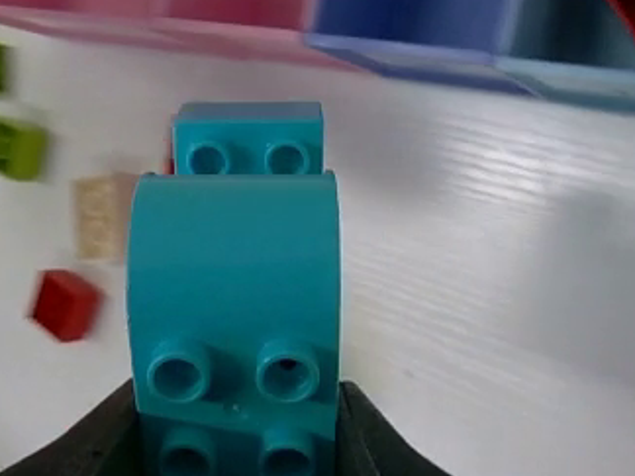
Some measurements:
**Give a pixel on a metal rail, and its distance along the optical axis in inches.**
Not in view

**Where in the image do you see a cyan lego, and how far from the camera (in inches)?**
(234, 320), 5 inches

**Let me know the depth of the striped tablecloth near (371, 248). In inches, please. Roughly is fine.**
No striped tablecloth visible

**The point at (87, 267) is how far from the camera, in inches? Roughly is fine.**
Approximately 18 inches

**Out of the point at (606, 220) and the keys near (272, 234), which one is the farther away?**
Keys not visible

